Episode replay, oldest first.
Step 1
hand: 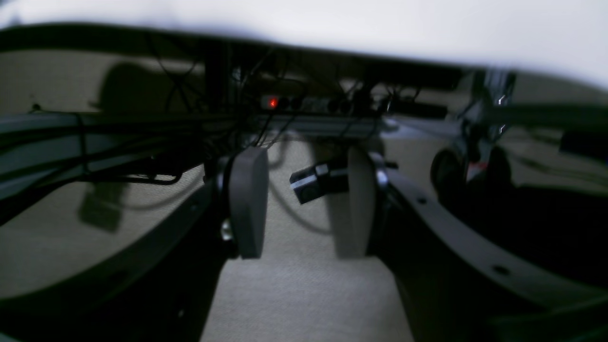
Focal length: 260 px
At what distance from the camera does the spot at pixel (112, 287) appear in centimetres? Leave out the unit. 5.0
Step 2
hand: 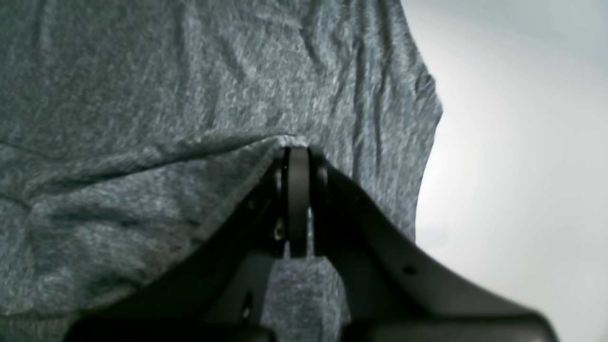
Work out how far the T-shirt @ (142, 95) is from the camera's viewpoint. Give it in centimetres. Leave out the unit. 16.6
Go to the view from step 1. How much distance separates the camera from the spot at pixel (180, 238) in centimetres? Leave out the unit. 6.6
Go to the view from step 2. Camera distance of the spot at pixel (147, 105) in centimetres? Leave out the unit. 16.5
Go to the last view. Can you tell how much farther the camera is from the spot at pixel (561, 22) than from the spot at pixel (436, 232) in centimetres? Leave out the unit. 7.5
